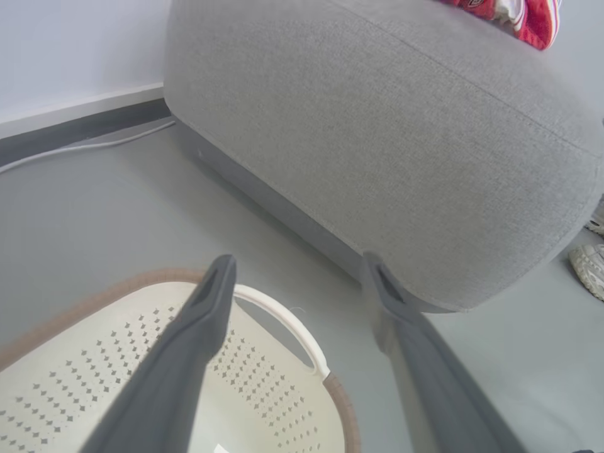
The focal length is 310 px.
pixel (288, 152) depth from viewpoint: 379 mm
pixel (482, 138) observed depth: 270 mm
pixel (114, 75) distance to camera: 527 mm
